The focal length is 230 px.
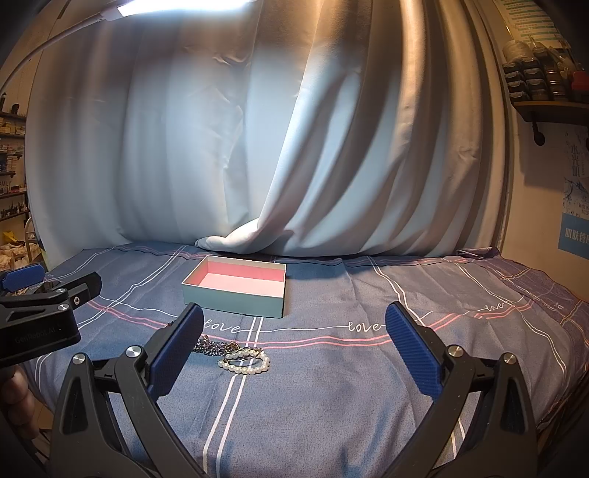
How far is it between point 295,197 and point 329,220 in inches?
4.63

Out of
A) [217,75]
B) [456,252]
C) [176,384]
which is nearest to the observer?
[176,384]

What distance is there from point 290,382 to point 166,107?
661 mm

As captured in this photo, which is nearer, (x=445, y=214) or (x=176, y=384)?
(x=176, y=384)

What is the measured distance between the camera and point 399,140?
1.628 ft

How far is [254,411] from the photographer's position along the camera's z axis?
0.631 feet

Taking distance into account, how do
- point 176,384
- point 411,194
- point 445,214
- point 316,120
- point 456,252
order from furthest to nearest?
point 456,252, point 445,214, point 411,194, point 316,120, point 176,384

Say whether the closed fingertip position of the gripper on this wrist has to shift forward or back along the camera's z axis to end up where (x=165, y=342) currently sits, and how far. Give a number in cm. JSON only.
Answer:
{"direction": "back", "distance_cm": 5.8}

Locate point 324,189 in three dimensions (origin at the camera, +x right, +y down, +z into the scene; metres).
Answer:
(0.073, -0.115, 0.532)

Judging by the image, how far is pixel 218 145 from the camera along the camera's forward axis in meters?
0.582

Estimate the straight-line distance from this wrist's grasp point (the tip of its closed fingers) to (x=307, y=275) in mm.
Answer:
460

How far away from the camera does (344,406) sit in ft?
0.682

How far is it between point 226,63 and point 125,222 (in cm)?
63.4

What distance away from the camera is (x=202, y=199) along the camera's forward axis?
632 millimetres

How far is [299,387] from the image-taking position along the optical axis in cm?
24.0

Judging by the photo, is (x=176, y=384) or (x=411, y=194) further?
(x=411, y=194)

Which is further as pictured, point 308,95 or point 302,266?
point 302,266

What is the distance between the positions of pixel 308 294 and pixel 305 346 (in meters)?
0.176

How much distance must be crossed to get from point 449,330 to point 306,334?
0.857 feet

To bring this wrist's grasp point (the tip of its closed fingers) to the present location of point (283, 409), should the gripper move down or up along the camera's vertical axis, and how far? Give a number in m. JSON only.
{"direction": "down", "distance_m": 0.155}

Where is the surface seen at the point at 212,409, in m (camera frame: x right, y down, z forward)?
(-0.091, 0.190, 0.187)

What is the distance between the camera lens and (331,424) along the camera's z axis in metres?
0.181

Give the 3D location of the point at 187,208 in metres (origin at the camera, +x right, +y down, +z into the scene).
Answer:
(-0.327, -0.091, 0.640)

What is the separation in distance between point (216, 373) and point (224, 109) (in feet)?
2.029

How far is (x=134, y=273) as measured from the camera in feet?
1.645

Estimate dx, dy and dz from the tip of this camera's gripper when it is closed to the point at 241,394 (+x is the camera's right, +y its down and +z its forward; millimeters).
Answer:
(-64, 150, 89)

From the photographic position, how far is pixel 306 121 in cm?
42.2
